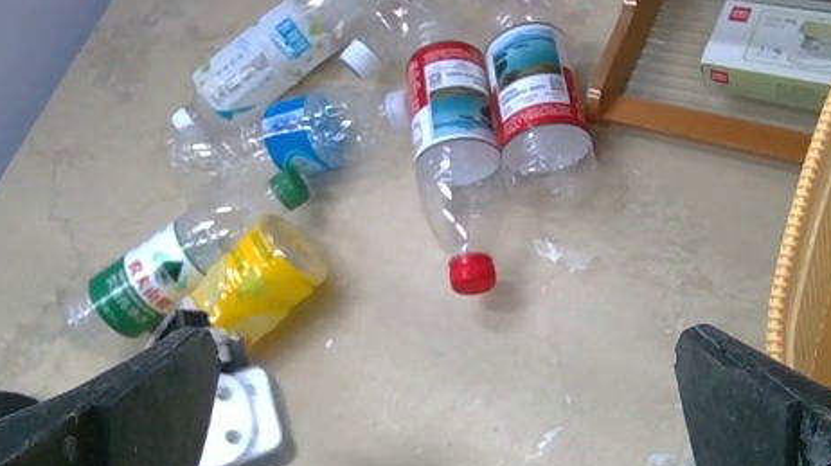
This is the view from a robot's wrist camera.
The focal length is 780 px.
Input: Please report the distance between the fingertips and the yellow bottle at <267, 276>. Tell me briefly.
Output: roughly 43.5 cm
